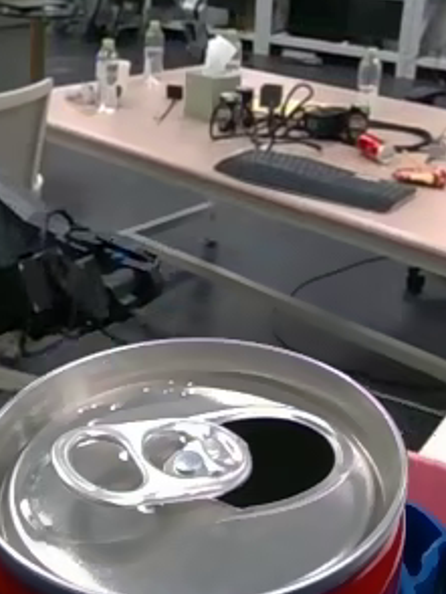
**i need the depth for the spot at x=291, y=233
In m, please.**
3.55 metres

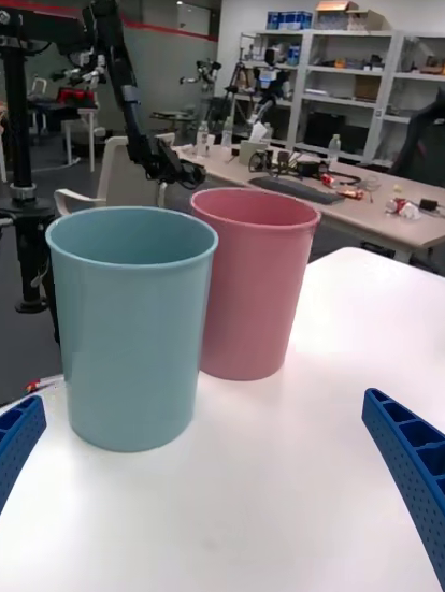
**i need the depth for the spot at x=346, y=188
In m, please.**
2.10 metres

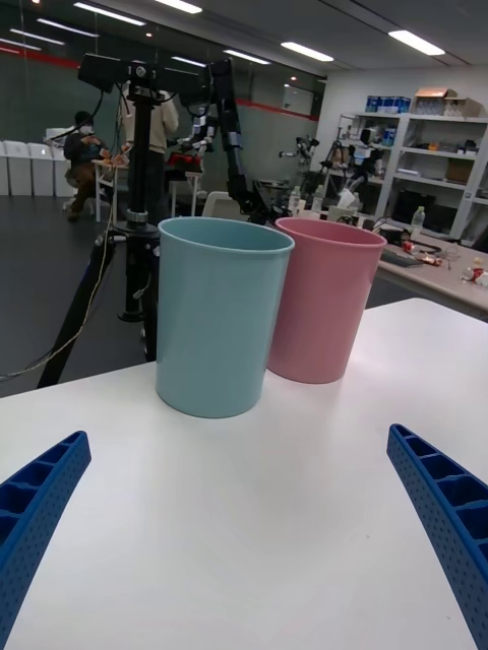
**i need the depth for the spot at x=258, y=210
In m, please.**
0.85 metres

